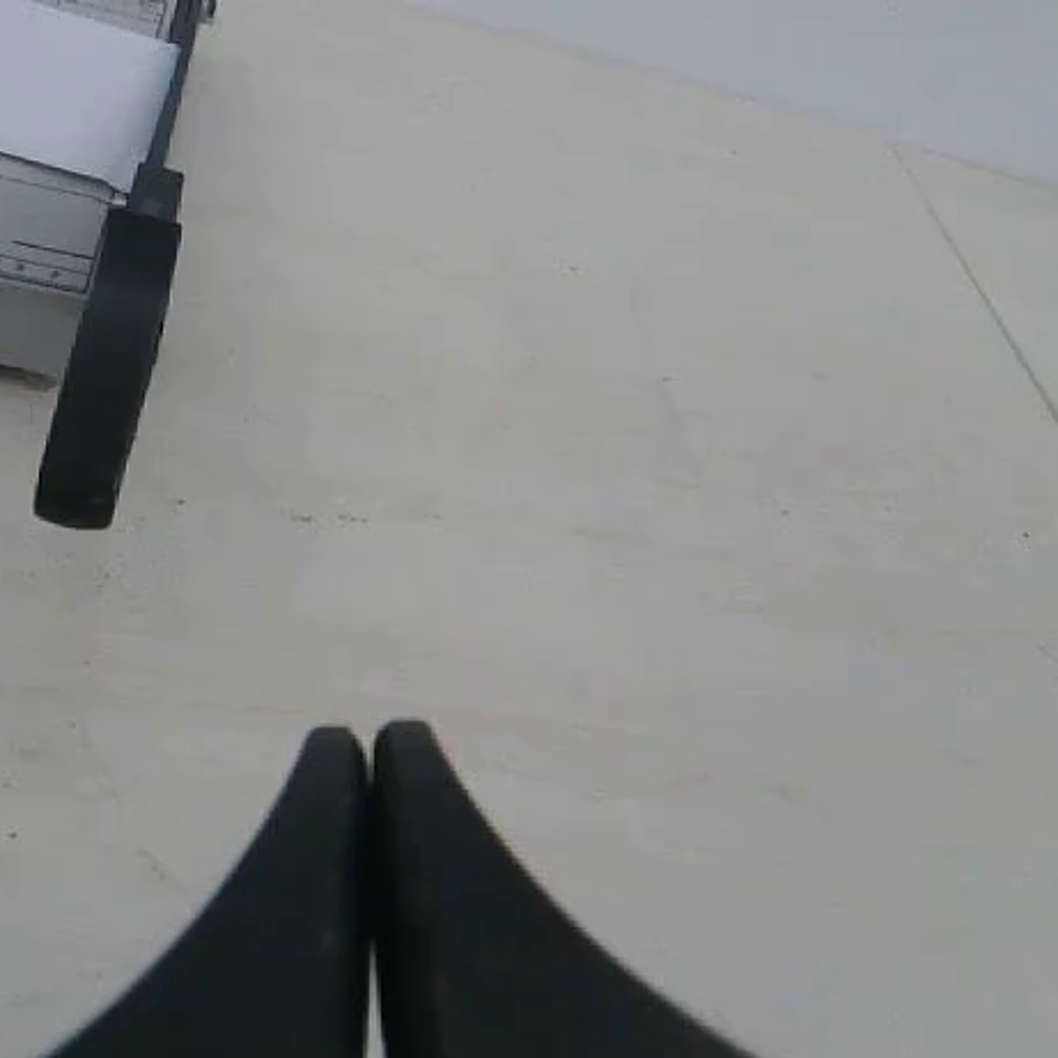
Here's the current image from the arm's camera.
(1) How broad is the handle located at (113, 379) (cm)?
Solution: ~1.9 cm
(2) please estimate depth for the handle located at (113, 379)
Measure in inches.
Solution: ~10.5 in
